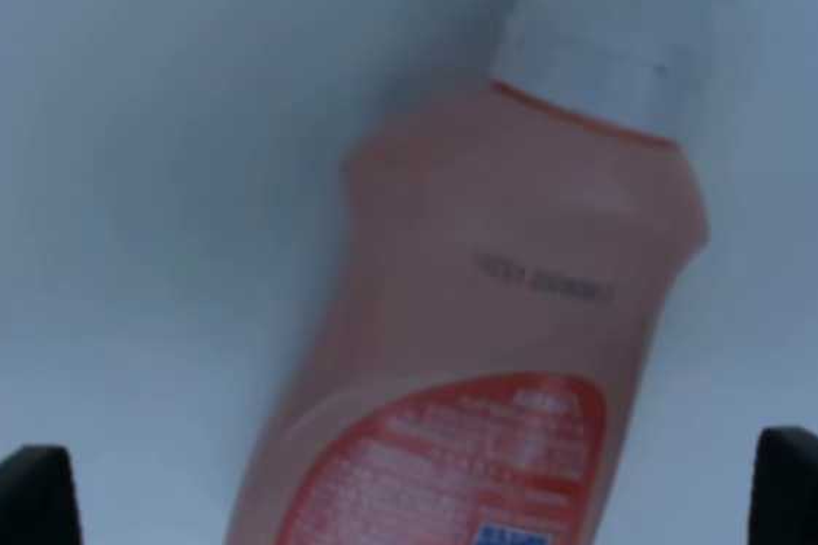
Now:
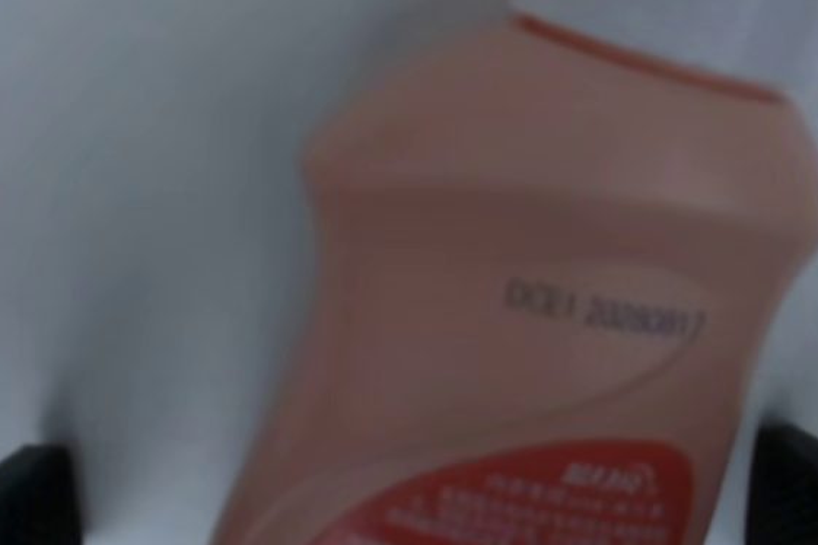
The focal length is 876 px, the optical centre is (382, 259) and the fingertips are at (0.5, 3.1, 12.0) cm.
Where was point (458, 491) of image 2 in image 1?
[439, 406]
